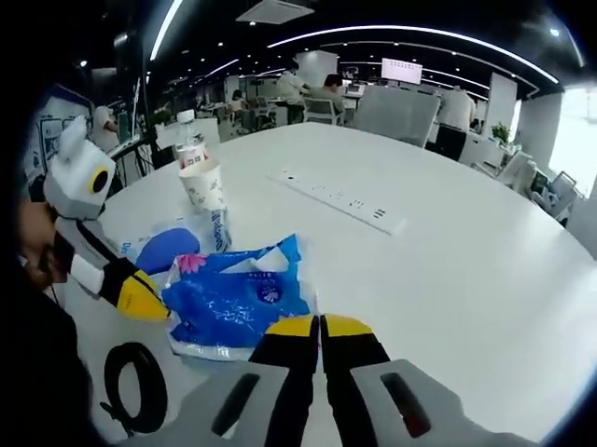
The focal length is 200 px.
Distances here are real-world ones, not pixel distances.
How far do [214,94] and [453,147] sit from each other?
5772 millimetres

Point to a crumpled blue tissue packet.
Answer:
(238, 298)

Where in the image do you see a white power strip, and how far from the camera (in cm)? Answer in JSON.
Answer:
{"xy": [340, 200], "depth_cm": 34.6}

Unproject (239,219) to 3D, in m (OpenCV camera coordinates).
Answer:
(-0.122, -0.013, 0.300)

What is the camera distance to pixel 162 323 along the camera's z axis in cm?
15.4

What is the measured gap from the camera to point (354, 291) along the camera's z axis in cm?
20.7

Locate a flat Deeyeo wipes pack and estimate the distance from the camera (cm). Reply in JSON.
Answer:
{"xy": [163, 250], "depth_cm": 23.0}

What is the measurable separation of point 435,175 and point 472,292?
396 mm

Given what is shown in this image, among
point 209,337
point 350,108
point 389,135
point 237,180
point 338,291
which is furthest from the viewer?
point 350,108

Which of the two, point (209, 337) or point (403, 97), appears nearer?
point (209, 337)

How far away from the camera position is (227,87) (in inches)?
164.71

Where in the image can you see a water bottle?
(189, 139)

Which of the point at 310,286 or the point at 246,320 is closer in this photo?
the point at 246,320

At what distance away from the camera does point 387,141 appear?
73.7 centimetres

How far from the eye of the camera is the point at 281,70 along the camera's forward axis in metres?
4.14

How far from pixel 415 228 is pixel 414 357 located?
20.4 centimetres

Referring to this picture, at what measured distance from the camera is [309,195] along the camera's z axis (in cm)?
36.0

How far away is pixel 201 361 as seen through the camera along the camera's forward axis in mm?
133

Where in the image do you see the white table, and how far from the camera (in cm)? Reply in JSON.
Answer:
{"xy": [466, 279], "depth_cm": 21.0}

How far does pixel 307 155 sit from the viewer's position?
0.53 m

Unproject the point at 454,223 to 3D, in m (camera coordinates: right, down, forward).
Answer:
(0.264, -0.009, 0.308)

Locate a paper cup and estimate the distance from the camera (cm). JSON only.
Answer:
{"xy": [203, 186], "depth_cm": 26.5}

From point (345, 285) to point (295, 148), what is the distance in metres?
0.49
